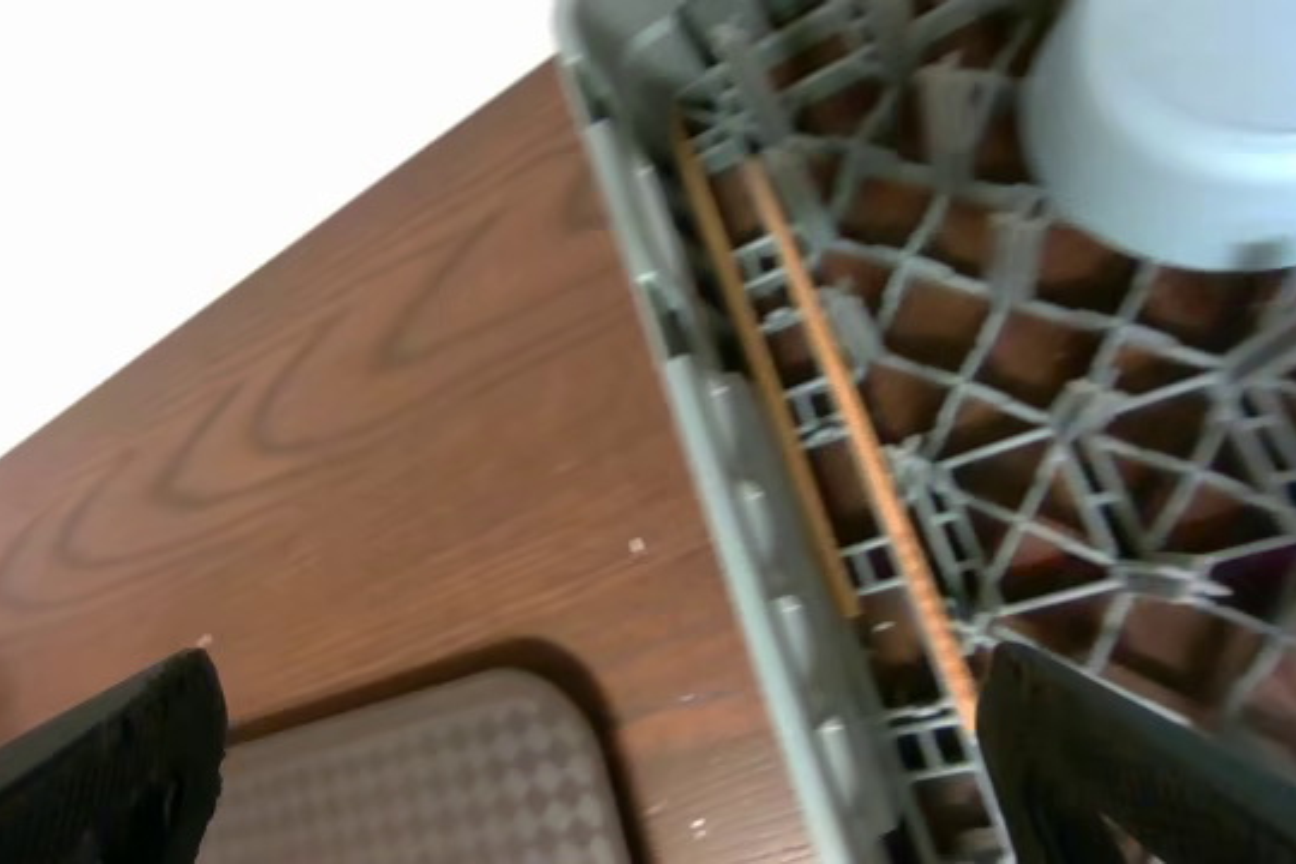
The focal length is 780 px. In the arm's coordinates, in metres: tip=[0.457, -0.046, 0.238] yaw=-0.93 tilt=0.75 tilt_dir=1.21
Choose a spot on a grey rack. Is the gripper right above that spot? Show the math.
Grey rack: pixel (1249, 394)
Spot straight below the gripper: (858, 619)
Gap right in the image ≈ 0.126 m
Gap up in the image ≈ 0.074 m
Image right, in the arm's axes = (cos(yaw), sin(yaw)) = (cos(-0.93), sin(-0.93)) = (0.598, -0.802)
Image up, in the arm's axes = (-sin(yaw), cos(yaw)) = (0.802, 0.598)
Move = gap right × image right + gap up × image up = 0.126 × (0.598, -0.802) + 0.074 × (0.802, 0.598) = (0.135, -0.057) m
Goal = tip + move = (0.457, -0.046) + (0.135, -0.057) = (0.592, -0.103) m
Distance to move = √(0.135² + (-0.057)²) = 0.147 m
Lined up (within 0.02 m)? 0.147 ≥ 0.02, so no
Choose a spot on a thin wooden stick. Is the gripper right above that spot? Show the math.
Thin wooden stick: pixel (870, 459)
Spot straight below the gripper: (858, 619)
Gap right in the image ≈ 0.008 m
Gap up in the image ≈ 0.060 m
Image right, in the arm's axes = (cos(yaw), sin(yaw)) = (cos(-0.93), sin(-0.93)) = (0.598, -0.802)
Image up, in the arm's axes = (-sin(yaw), cos(yaw)) = (0.802, 0.598)
Move = gap right × image right + gap up × image up = 0.008 × (0.598, -0.802) + 0.060 × (0.802, 0.598) = (0.053, 0.029) m
Goal = tip + move = (0.457, -0.046) + (0.053, 0.029) = (0.510, -0.017) m
Distance to move = √(0.053² + 0.029²) = 0.060 m
Lined up (within 0.02 m)? 0.060 ≥ 0.02, so no
